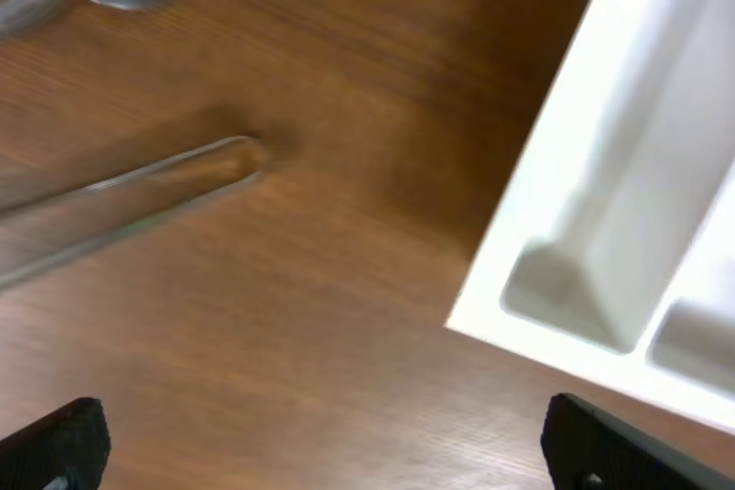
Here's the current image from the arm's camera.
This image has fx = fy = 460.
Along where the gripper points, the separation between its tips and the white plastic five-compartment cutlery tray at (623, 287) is 0.122 m.
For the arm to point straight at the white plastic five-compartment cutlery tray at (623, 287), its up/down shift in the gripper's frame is 0.038 m down.
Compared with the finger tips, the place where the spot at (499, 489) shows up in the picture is lower.
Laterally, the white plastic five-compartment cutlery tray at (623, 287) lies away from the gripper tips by 0.142 m right.
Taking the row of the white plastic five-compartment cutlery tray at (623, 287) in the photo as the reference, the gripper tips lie below it.
